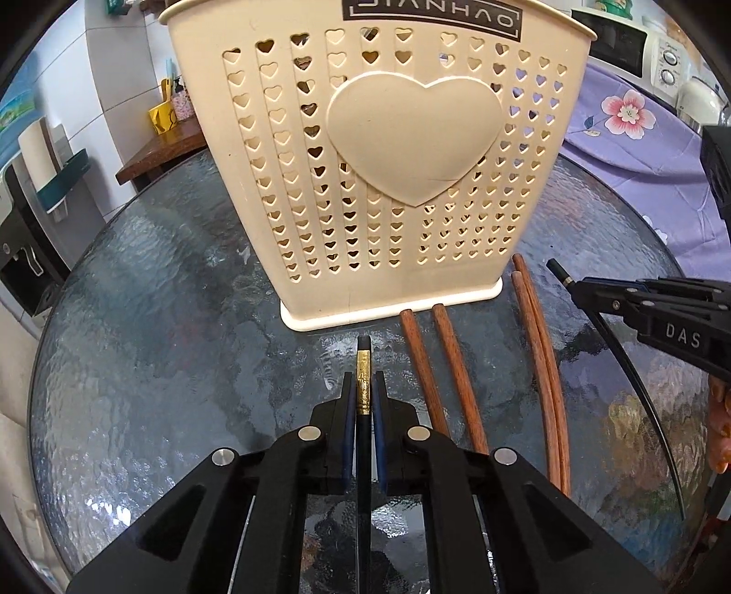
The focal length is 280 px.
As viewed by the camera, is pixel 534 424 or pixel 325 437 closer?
pixel 325 437

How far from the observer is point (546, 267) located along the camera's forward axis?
176mm

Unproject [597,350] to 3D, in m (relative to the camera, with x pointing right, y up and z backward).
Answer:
(0.150, -0.028, -0.133)

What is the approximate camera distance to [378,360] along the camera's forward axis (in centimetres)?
14.0

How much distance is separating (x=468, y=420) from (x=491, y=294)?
0.076 m

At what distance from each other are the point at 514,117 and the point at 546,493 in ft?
0.368

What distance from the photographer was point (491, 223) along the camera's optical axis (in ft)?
0.364

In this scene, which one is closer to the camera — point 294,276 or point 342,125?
point 342,125

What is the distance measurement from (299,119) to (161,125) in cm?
97.9

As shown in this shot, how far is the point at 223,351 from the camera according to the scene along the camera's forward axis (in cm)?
14.6

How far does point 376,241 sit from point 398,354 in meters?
0.060

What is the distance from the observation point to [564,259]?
181mm

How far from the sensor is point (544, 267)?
17.6 cm

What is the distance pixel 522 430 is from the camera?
112 mm

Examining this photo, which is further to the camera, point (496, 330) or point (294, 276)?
point (496, 330)

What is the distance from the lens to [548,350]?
128 mm

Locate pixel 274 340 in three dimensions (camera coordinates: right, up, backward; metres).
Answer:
(-0.050, -0.019, -0.149)
